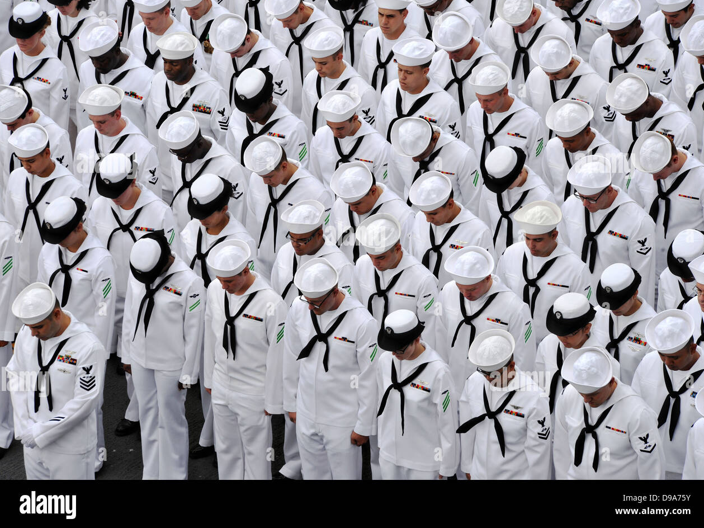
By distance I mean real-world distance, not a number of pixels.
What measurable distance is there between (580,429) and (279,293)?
2.72 m

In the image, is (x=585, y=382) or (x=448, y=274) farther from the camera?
(x=448, y=274)

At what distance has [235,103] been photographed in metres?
9.95

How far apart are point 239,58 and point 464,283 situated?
3813 mm

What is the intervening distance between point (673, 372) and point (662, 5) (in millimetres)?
4023

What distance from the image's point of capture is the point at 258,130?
32.8ft

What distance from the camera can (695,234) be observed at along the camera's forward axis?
825 centimetres

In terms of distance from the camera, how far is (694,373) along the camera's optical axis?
7401 millimetres

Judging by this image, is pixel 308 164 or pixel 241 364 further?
pixel 308 164

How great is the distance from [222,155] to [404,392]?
2994mm

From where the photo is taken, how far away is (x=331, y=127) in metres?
9.53

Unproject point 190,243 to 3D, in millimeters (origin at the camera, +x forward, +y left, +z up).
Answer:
(9144, 1258, 159)

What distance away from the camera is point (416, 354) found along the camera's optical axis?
7.63 metres

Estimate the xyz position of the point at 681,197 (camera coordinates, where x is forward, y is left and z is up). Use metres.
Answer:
(8.98, -2.53, 0.51)

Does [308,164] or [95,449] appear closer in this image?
[95,449]

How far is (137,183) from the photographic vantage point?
30.9 ft

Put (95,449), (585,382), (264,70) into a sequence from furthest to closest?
(264,70), (95,449), (585,382)

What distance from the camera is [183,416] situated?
8.86 metres

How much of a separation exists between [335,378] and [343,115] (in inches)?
92.5

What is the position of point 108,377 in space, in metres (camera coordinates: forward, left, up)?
(10.05, 2.09, -0.97)

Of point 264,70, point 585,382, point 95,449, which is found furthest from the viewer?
point 264,70

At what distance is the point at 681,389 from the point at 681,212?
2045 mm

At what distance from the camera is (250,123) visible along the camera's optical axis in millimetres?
9994
